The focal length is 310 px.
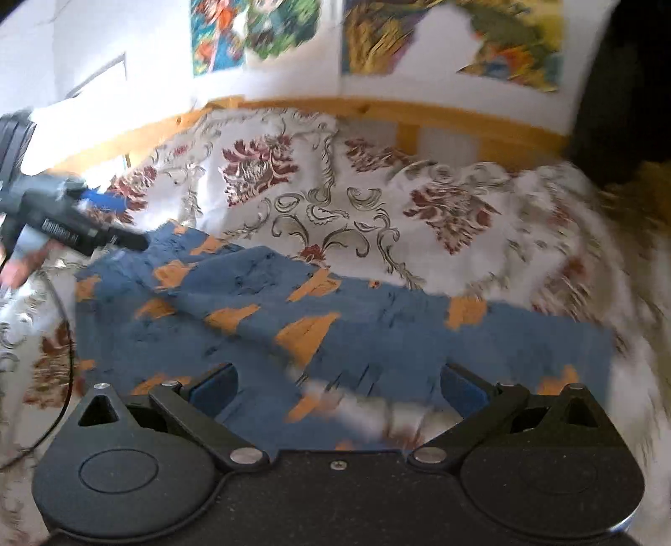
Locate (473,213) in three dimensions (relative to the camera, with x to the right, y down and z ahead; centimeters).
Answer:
(19.3, -11.1, 41.4)

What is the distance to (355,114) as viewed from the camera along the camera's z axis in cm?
64.9

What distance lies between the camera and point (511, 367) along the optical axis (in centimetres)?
26.6

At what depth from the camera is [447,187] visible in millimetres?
476

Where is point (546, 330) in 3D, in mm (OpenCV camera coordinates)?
(224, 43, 286)

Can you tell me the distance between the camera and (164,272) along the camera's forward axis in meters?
0.386

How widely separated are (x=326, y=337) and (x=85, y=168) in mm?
637

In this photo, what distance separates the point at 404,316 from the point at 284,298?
0.467 feet

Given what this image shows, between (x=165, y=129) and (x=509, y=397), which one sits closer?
(x=509, y=397)

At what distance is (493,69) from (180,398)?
0.776 meters

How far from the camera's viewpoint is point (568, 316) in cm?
29.2

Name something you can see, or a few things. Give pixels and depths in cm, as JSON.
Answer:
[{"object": "pants", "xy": [260, 318], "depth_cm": 33.8}, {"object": "floral bedspread", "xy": [335, 197], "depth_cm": 51.3}]

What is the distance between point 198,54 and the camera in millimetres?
747

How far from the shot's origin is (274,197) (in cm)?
50.2

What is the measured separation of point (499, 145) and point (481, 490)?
0.695 m

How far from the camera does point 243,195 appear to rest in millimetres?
537

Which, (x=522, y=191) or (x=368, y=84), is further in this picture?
(x=368, y=84)

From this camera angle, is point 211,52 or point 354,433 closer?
point 354,433
